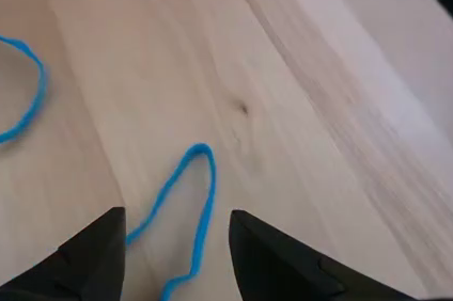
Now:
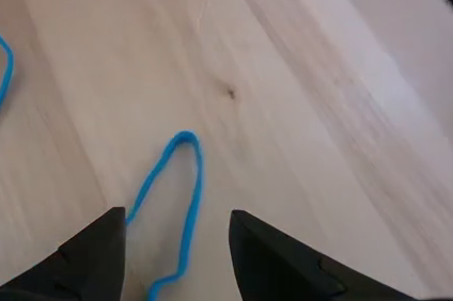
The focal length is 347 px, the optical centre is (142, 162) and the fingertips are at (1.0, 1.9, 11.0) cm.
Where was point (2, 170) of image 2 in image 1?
[33, 174]
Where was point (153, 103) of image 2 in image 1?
[171, 116]
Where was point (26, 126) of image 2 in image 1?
[55, 135]
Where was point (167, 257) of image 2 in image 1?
[181, 259]
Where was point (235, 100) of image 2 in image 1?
[248, 115]
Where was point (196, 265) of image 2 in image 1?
[206, 266]
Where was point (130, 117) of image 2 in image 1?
[150, 129]
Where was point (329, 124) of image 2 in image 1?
[339, 139]
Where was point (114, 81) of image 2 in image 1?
[136, 96]
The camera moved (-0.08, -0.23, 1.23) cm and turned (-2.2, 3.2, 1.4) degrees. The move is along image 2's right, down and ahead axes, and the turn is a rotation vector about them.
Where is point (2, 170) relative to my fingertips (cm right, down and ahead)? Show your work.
Same point in image 1: (33, 174)
Lens distortion: small
Corrected for the turn = (33, 174) rotated by (2.2, -3.2, -1.4) degrees = (12, 164)
Disparity in x = 12 − 2 = 10 px
Pixels from centre = 12 − 142 = -130 px
Depth = (focal length × move right − pixels from centre × move ahead) ÷ disparity = (347 × (-0.08) − (-130) × 1.23) ÷ 10 = (-27.76 − (-159.9)) ÷ 10 = 132.14 ÷ 10 = 13.2 cm
Right of the camera = (x − centre x) × depth ÷ focal length = (2 − 142) × 13.2 ÷ 347 = -5.3 cm
Down from the camera = (y − centre y) × depth ÷ focal length = (170 − 162) × 13.2 ÷ 347 = 0.3 cm
From the fingertips = (right, down, depth) − fingertips = (-5.3, 0.3, 13.2) − (1.0, 1.9, 11.0) = (-6.3, -1.6, 2.2) cm
Between the fingers? no
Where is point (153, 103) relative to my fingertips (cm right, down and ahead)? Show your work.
Same point in image 1: (171, 116)
Lens distortion: small
Corrected for the turn = (171, 116) rotated by (2.2, -3.2, -1.4) degrees = (150, 102)
Disparity in x = 150 − 153 = -3 px, too small to triangulate
Depth ≈ 14.9 cm
Right of the camera = (x − centre x) × depth ÷ focal length = (153 − 142) × 14.9 ÷ 347 = 0.5 cm
Down from the camera = (y − centre y) × depth ÷ focal length = (103 − 162) × 14.9 ÷ 347 = -2.5 cm
From the fingertips = (right, down, depth) − fingertips = (0.5, -2.5, 14.9) − (1.0, 1.9, 11.0) = (-0.5, -4.4, 3.9) cm
Between the fingers? no
